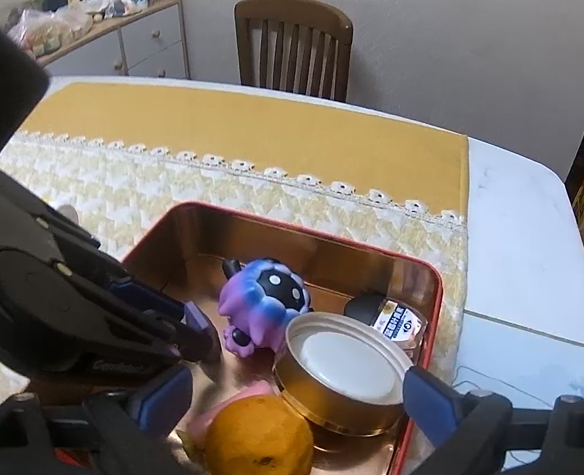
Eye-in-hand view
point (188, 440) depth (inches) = 7.8
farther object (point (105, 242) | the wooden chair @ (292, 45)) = wooden chair @ (292, 45)
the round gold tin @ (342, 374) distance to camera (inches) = 7.5
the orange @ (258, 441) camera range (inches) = 6.4
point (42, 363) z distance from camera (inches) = 4.0
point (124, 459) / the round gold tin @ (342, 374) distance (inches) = 5.6
